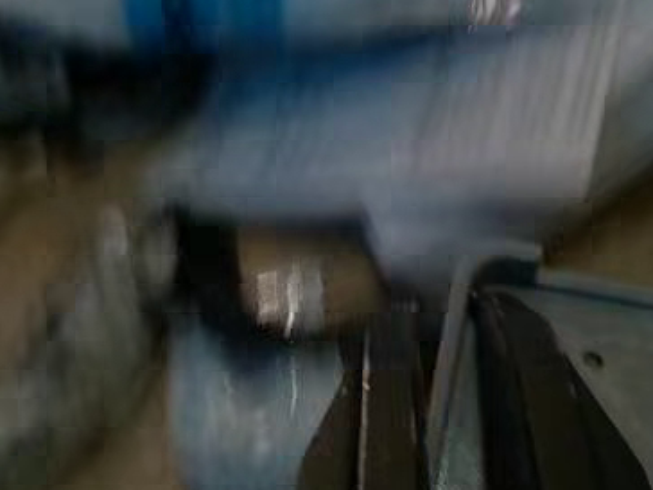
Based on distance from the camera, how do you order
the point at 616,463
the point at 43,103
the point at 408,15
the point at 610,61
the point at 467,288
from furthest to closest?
the point at 43,103 > the point at 408,15 > the point at 610,61 > the point at 467,288 > the point at 616,463

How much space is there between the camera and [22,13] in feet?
0.72

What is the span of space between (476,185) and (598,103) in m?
0.03

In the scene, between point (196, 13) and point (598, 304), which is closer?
point (598, 304)

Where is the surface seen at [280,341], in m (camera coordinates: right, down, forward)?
(-0.010, 0.021, 0.160)

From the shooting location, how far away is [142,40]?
20.9cm

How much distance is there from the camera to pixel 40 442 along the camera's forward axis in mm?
150

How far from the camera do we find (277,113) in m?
0.21

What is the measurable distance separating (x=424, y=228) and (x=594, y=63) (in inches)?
1.92

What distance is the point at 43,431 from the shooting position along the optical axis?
14.9 cm

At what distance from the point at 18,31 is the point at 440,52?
13.0 cm

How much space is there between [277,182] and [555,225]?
0.07 metres

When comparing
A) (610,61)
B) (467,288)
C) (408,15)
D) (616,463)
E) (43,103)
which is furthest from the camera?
(43,103)

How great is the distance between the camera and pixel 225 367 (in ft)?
0.52

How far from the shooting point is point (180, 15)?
0.20m

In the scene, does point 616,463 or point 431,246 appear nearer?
point 616,463

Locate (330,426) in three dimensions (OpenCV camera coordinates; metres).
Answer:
(0.000, 0.020, 0.081)

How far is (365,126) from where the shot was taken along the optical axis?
17.9cm

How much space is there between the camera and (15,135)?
23.3 cm

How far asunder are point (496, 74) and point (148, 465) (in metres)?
0.11

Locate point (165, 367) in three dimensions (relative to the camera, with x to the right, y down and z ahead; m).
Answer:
(-0.035, 0.027, 0.165)

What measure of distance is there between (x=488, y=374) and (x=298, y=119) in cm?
12.2
